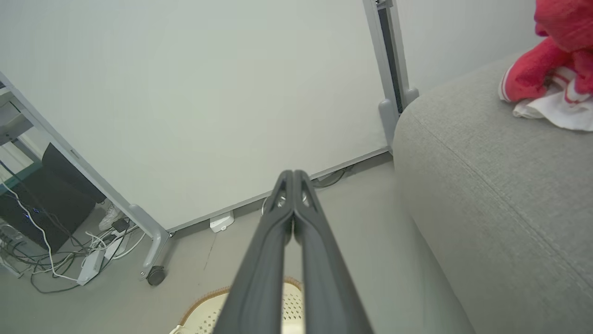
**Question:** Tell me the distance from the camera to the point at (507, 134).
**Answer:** 241 mm

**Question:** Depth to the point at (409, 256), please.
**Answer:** 536 mm

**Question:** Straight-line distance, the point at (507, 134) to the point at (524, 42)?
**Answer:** 636 mm

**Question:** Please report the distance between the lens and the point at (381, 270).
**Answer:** 536 mm

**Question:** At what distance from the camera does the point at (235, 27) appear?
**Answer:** 552 mm

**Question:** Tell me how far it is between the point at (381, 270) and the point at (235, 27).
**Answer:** 689 mm

